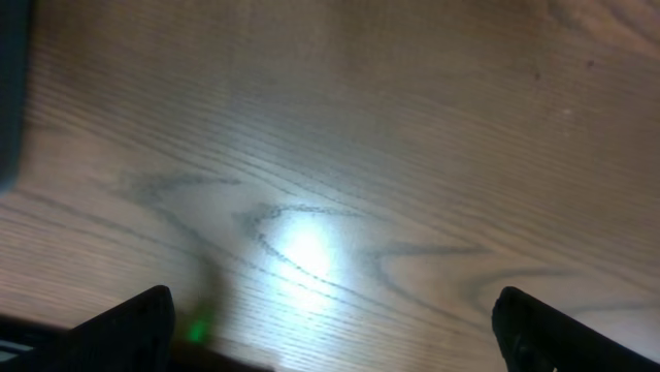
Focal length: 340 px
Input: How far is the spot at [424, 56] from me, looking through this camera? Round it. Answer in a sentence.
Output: It's about 0.24 m away.
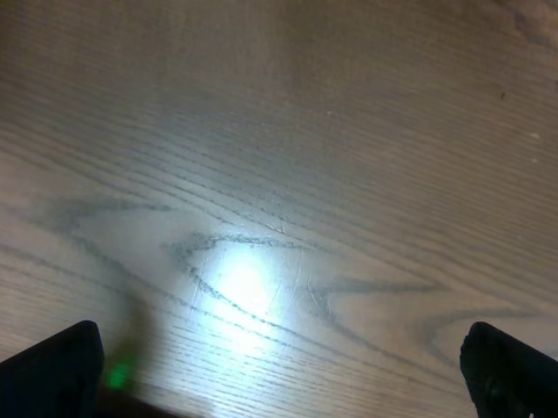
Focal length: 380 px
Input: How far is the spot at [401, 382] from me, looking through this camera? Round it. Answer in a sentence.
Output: It's about 0.33 m away.
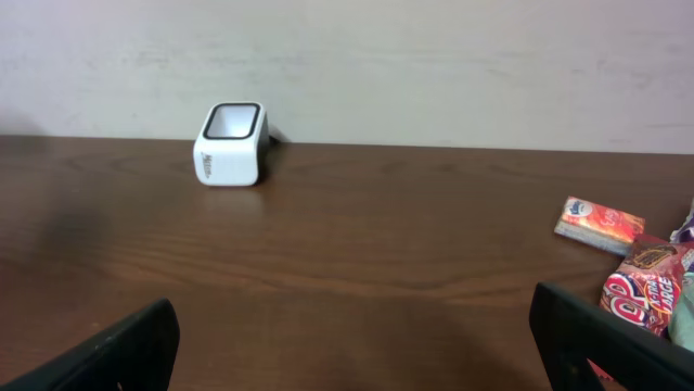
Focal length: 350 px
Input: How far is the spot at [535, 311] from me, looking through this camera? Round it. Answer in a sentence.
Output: It's about 0.09 m away.
